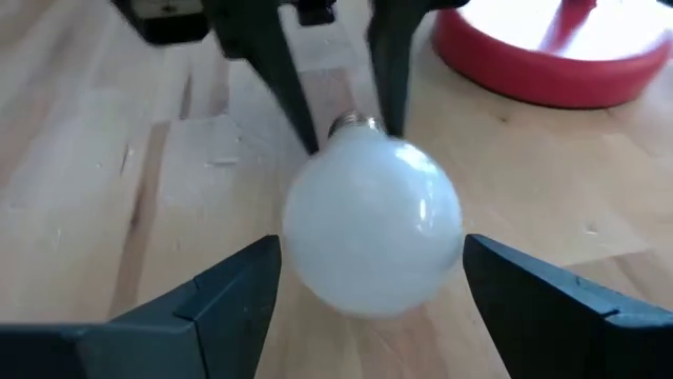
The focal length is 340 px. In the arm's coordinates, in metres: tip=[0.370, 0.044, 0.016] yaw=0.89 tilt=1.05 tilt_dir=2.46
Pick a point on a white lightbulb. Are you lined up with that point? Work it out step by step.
White lightbulb: at (372, 220)
Where the gripper would land if it went straight down: (373, 248)
Error right in the image ~ -0.002 m
Error up in the image ~ -0.002 m
Image right, in the arm's axes = (cos(yaw), sin(yaw)) = (cos(0.89), sin(0.89)) = (0.629, 0.777)
Image up, in the arm's axes = (-sin(yaw), cos(yaw)) = (-0.777, 0.629)
Move = error right * image right + error up * image up = -0.002 * (0.629, 0.777) + (-0.002) * (-0.777, 0.629) = (0.000, -0.003) m
New position = tip + move = (0.370, 0.044) + (0.000, -0.003) = (0.370, 0.041) m
Distance to move = sqrt(0.000**2 + (-0.003)**2) = 0.003 m
Lined up (within 0.02 m)? 0.003 < 0.02, so yes
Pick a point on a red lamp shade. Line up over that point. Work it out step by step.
Red lamp shade: at (559, 53)
Where the gripper would land if it went straight down: (373, 248)
Error right in the image ~ 0.114 m
Error up in the image ~ 0.127 m
Image right, in the arm's axes = (cos(yaw), sin(yaw)) = (cos(0.89), sin(0.89)) = (0.629, 0.777)
Image up, in the arm's axes = (-sin(yaw), cos(yaw)) = (-0.777, 0.629)
Move = error right * image right + error up * image up = 0.114 * (0.629, 0.777) + 0.127 * (-0.777, 0.629) = (-0.027, 0.168) m
New position = tip + move = (0.370, 0.044) + (-0.027, 0.168) = (0.343, 0.212) m
Distance to move = sqrt((-0.027)**2 + 0.168**2) = 0.170 m
Lined up already (within 0.02 m)? 0.170 >= 0.02, so no
